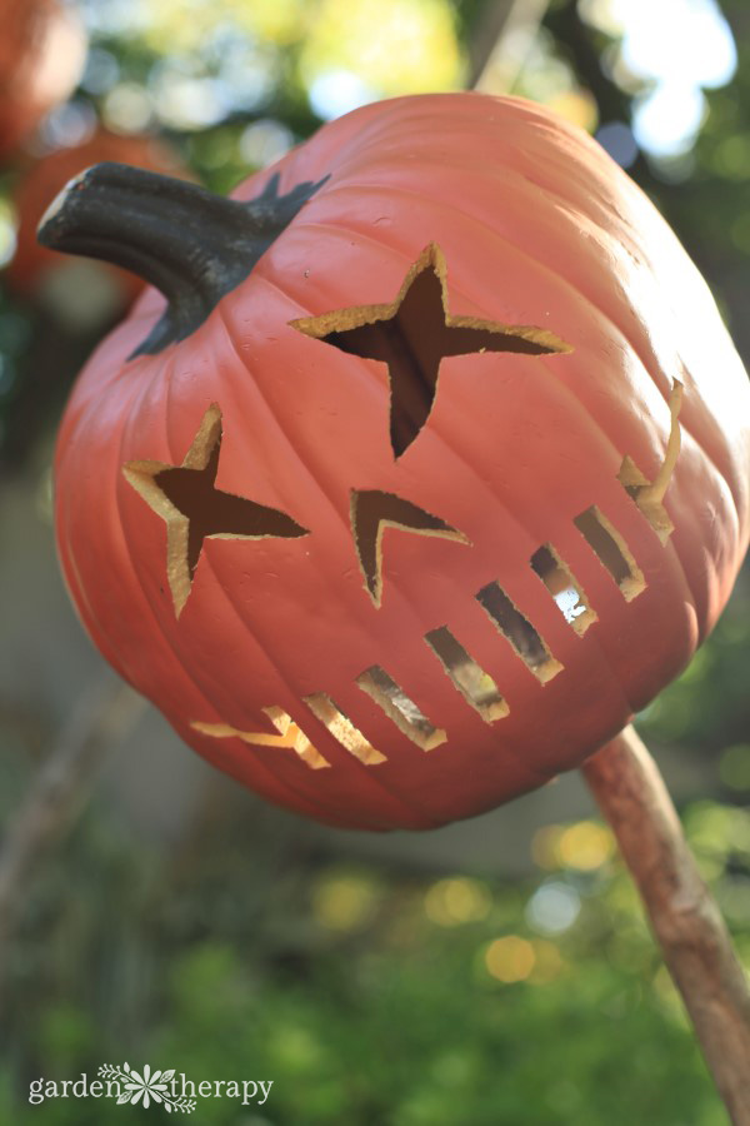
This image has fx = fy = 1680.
Along the camera's viewing axis, the pumpkin stem located at (x=170, y=235) is 604 millimeters out.
The star-shaped eye cutout located at (x=419, y=340) has a depth from the camera of 564 millimeters.
The carved mouth located at (x=501, y=619) sits 553 millimeters from the camera.
From the look of it, the surface at (x=574, y=606) is 550 millimeters from the camera.
From the lens, the surface at (x=645, y=863) is about 600 millimeters away.
The estimated depth of the surface at (x=224, y=716) from the camera is 586 millimeters.
The picture puts the surface at (x=418, y=284) at a depth of 557 millimeters.
